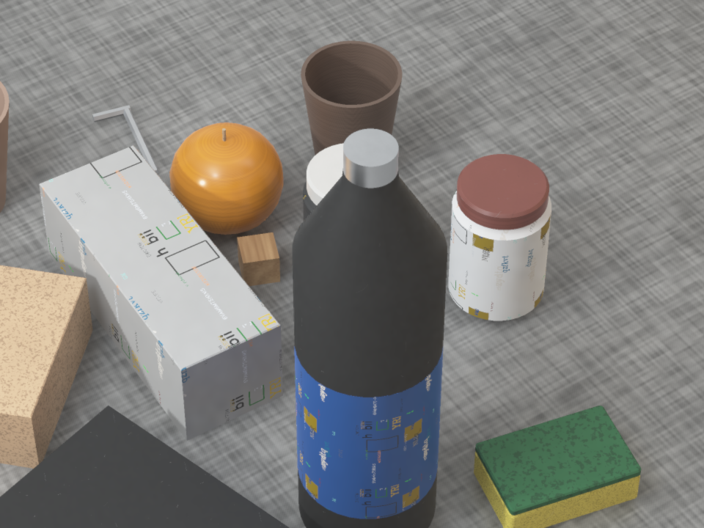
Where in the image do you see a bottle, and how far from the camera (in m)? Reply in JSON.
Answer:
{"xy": [368, 347], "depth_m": 1.240}

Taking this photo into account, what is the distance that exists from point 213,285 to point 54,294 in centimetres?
10.9

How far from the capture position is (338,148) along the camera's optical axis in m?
1.50

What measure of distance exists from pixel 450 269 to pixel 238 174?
0.528ft

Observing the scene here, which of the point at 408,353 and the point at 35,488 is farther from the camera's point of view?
the point at 35,488

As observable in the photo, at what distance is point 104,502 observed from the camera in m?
1.37

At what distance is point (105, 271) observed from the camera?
1457 millimetres

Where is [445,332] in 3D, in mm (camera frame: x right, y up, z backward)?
(64, -47, -1515)

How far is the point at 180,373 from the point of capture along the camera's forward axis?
1401mm

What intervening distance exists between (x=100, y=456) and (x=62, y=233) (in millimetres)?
189

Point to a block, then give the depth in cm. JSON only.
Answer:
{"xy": [259, 259], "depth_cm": 153.0}

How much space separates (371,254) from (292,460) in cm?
27.1

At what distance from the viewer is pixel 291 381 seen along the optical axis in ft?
4.87

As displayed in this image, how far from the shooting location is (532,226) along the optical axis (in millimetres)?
1462

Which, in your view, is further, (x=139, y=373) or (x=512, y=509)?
(x=139, y=373)

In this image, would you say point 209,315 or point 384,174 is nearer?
point 384,174

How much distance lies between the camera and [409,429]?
1.30m

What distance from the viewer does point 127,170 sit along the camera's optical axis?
1.52m

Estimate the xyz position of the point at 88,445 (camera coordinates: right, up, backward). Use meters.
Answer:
(-0.168, -0.115, -1.401)
